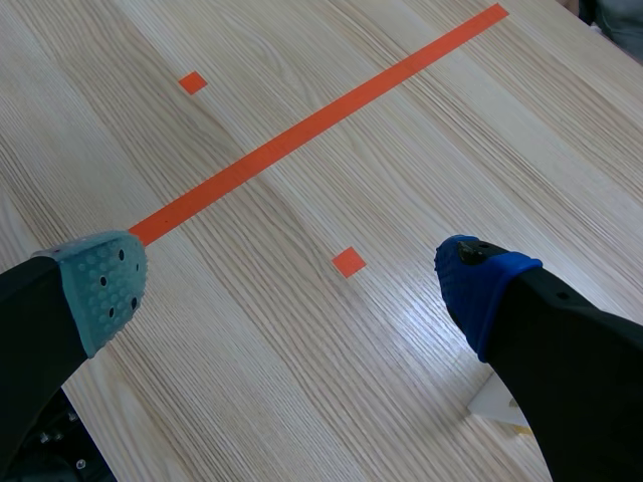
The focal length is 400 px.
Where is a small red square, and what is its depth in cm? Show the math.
Pixel: (347, 261)
Edges: (338, 270), (358, 255)
Apparent size = √((358 - 338)² + (270 - 255)²) = 25 px
Real size ≈ 2.0 cm
Distance = focal length · real size / apparent size = 400 · 2.0 / 25 = 32.0 cm
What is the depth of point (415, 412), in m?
0.27
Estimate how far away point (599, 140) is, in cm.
37.5
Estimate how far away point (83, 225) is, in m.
0.30
